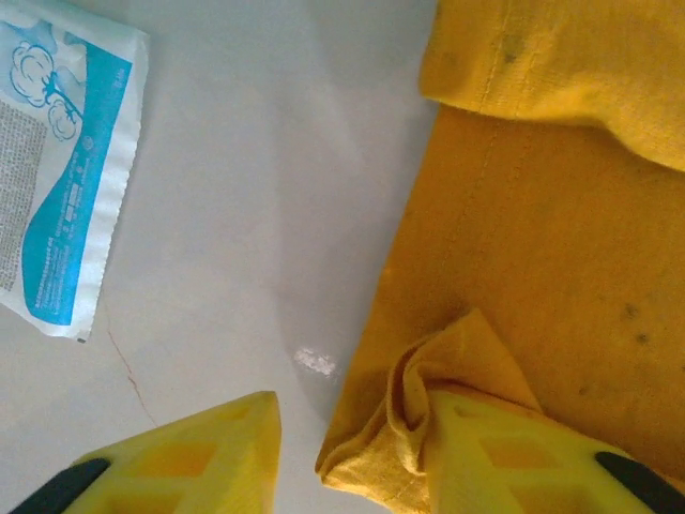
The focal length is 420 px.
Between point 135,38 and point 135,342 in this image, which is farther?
point 135,342

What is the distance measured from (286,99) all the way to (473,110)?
0.04 meters

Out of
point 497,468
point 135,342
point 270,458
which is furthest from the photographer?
point 135,342

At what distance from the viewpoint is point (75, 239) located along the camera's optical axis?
0.405ft

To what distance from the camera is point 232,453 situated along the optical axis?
0.07 metres

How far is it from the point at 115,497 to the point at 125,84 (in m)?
0.10

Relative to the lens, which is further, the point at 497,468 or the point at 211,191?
the point at 211,191

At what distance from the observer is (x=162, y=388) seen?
0.445 feet

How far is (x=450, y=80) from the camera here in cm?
8.2

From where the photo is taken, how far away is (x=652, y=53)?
0.07m

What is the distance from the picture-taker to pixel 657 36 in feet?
0.23

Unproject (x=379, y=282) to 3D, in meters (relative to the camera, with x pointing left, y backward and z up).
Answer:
(-0.009, -0.106, -0.006)

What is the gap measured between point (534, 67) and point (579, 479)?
0.07 m

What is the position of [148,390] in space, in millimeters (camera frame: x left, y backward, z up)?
(64, -137, -44)

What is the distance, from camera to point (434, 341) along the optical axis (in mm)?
94

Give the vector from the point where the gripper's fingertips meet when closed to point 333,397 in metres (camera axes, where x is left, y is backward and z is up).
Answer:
(0.004, -0.027, -0.006)

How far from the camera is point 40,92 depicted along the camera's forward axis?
0.11 metres

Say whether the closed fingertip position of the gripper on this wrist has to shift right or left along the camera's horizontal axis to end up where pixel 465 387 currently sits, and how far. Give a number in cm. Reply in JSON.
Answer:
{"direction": "right", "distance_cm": 2.6}

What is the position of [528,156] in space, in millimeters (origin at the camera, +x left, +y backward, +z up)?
(-40, -89, 21)

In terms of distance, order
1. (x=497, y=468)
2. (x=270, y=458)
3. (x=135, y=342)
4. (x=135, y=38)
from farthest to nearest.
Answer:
(x=135, y=342) → (x=135, y=38) → (x=270, y=458) → (x=497, y=468)

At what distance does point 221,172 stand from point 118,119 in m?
0.03

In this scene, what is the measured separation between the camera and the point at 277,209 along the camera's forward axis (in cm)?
11.0

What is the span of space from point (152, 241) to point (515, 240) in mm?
98

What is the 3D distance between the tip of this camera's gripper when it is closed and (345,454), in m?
0.02

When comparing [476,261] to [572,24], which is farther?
[476,261]

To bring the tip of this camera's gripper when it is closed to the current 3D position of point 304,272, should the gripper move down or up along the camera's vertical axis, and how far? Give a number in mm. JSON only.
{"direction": "up", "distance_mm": 31}
